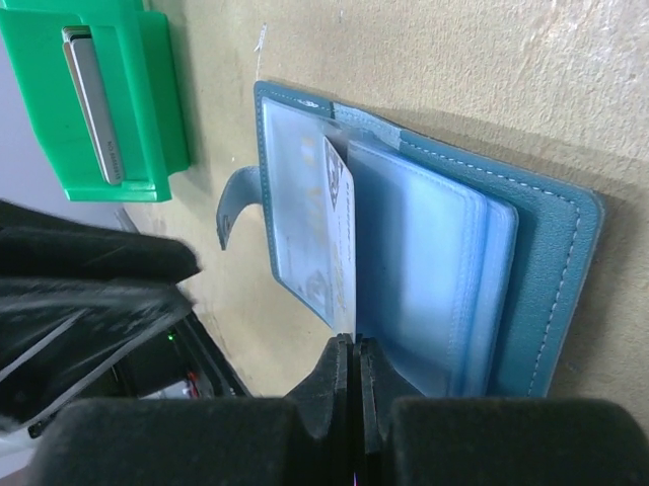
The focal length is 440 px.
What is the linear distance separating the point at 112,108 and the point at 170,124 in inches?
1.38

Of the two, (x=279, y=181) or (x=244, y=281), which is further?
(x=244, y=281)

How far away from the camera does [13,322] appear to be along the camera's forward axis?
0.533ft

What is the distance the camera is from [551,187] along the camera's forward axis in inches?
3.56

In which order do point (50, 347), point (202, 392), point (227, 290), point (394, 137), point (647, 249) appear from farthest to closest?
1. point (202, 392)
2. point (227, 290)
3. point (50, 347)
4. point (394, 137)
5. point (647, 249)

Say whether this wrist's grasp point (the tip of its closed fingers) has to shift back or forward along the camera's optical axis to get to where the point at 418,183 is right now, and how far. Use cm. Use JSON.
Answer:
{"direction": "back", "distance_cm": 2.8}

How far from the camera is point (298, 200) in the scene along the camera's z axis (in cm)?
18.8

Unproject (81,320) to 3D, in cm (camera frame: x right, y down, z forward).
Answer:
(-8.8, 2.8, 16.7)

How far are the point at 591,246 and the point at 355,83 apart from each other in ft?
0.301

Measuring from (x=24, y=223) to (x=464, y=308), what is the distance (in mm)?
165

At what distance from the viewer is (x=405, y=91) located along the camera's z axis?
128 mm

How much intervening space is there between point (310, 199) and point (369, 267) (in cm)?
4.3

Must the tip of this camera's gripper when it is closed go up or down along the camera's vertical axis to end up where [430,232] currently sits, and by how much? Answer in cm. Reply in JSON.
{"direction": "up", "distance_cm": 3.1}

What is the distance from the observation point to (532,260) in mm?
99

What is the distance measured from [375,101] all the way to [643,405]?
0.360ft

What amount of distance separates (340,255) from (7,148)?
612mm

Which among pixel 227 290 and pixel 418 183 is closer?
pixel 418 183

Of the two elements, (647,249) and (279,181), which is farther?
(279,181)

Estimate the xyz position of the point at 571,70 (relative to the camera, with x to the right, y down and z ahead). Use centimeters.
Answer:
(5.1, -3.6, 8.6)

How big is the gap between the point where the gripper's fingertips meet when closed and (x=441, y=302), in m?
0.034

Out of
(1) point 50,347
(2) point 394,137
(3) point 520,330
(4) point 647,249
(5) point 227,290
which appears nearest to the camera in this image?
(4) point 647,249

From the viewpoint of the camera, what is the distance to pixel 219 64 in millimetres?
234

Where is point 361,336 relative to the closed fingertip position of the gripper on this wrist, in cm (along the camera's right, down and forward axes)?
(0.1, 0.1, -1.0)

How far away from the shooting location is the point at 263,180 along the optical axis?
0.212 m

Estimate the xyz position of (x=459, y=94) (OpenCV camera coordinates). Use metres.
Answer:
(0.035, -0.038, 0.111)

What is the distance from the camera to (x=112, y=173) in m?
0.292

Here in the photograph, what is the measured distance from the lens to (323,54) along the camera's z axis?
15.6 centimetres
